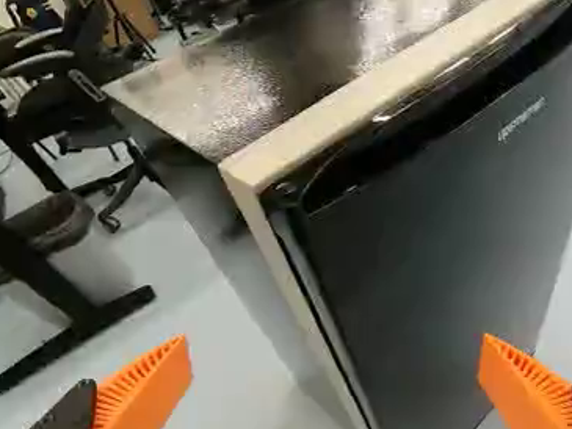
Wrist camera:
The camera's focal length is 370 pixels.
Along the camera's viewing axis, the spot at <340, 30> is 41.5 cm out.
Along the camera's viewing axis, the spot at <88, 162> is 258.7 cm out.
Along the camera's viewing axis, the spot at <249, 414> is 93.3 cm out.
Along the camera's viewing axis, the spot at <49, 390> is 121.8 cm out.
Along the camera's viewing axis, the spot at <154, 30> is 476.5 cm out.
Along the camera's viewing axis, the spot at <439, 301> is 36.1 cm out.
